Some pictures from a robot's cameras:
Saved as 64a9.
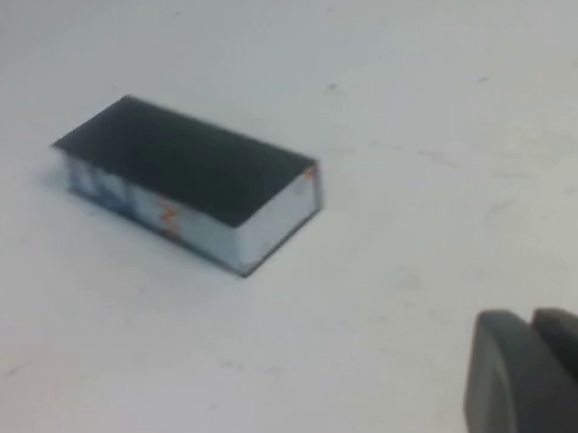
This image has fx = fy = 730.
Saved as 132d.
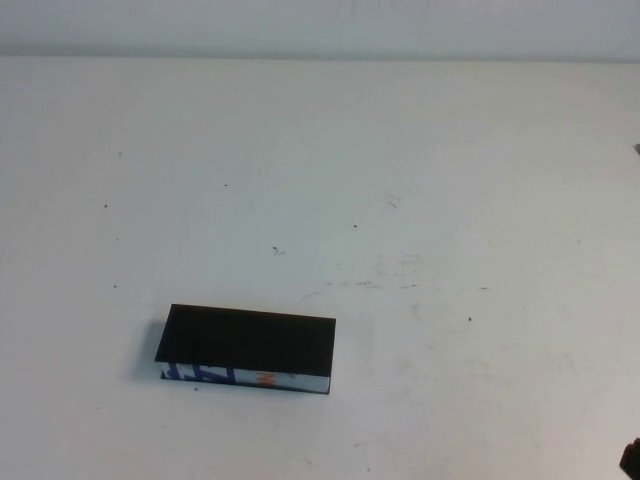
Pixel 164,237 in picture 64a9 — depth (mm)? 448
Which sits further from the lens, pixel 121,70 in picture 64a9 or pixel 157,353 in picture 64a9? pixel 121,70 in picture 64a9
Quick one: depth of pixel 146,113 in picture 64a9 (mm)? 499
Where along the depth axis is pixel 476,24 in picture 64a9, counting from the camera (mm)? 598
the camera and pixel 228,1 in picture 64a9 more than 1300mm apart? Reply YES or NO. NO
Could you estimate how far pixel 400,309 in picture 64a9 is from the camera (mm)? 381
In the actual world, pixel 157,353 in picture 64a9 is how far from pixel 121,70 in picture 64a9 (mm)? 315
